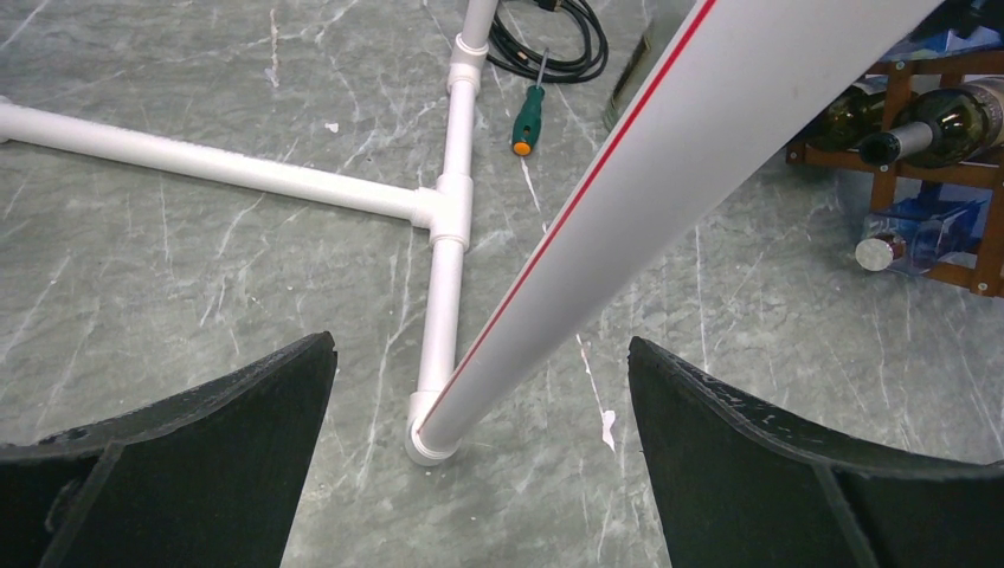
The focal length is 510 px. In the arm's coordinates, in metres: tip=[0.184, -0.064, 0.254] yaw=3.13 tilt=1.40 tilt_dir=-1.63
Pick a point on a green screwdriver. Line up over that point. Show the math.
Green screwdriver: pixel (528, 118)
Spot straight below the gripper: (388, 472)
Gap right in the image ≈ 0.095 m
Gap up in the image ≈ 0.339 m
Image right, in the arm's axes = (cos(yaw), sin(yaw)) = (cos(3.13), sin(3.13)) = (-1.000, 0.012)
Image up, in the arm's axes = (-sin(yaw), cos(yaw)) = (-0.012, -1.000)
Move = gap right * image right + gap up * image up = 0.095 * (-1.000, 0.012) + 0.339 * (-0.012, -1.000) = (-0.099, -0.338) m
Target = tip + move = (0.184, -0.064) + (-0.099, -0.338) = (0.085, -0.402) m
Length of the move = sqrt((-0.099)^2 + (-0.338)^2) = 0.352 m
Lined up before the move (within 0.02 m)? 0.352 >= 0.02, so no
